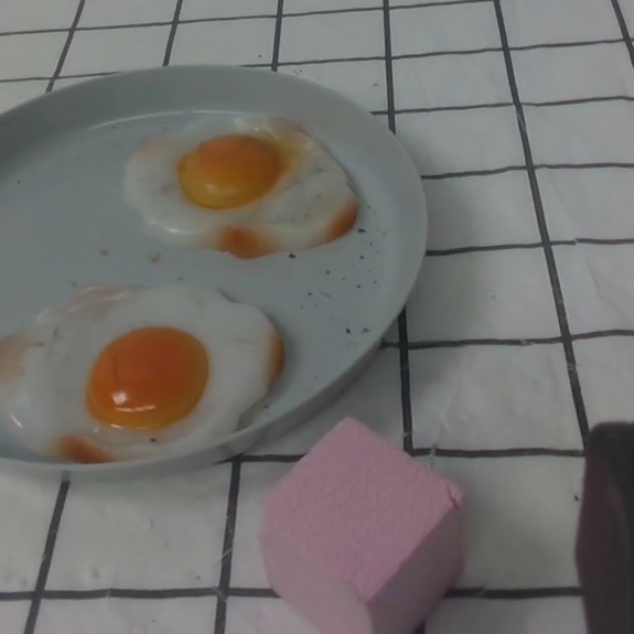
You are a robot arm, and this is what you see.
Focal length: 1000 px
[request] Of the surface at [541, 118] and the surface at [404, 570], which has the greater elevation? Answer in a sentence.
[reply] Of the surface at [541, 118] and the surface at [404, 570], the surface at [404, 570] is higher.
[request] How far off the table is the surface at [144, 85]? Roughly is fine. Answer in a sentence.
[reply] Relative to the table, the height of the surface at [144, 85] is 16mm.
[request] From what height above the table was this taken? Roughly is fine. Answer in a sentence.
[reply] The camera is 231mm above the table.
